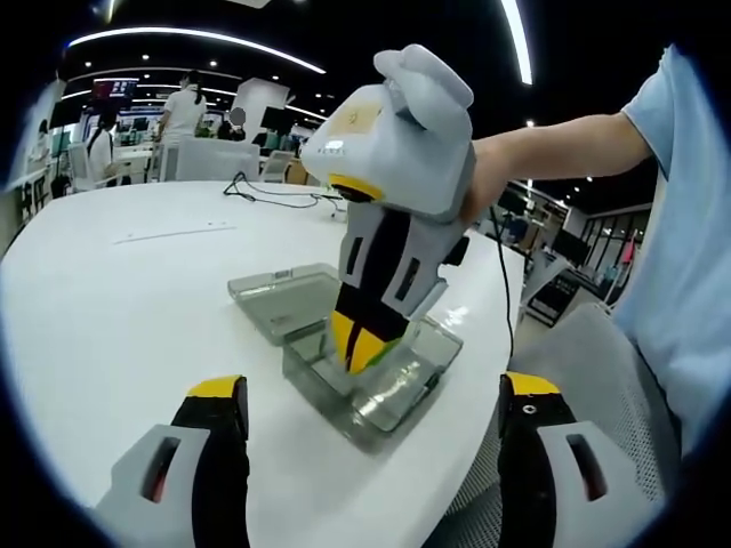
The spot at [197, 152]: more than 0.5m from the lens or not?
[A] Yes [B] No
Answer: [A] Yes
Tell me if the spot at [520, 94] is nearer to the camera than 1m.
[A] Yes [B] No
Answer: [B] No
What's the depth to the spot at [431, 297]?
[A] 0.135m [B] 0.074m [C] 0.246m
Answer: [A] 0.135m
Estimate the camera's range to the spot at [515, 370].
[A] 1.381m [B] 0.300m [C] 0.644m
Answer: [B] 0.300m
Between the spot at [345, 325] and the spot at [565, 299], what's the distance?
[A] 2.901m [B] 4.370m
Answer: [A] 2.901m
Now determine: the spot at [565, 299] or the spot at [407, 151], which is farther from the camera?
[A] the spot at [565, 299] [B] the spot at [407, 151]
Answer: [A] the spot at [565, 299]
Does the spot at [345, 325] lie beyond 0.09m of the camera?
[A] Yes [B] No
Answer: [A] Yes
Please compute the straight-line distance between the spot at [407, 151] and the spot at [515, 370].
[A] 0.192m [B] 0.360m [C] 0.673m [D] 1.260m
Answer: [B] 0.360m
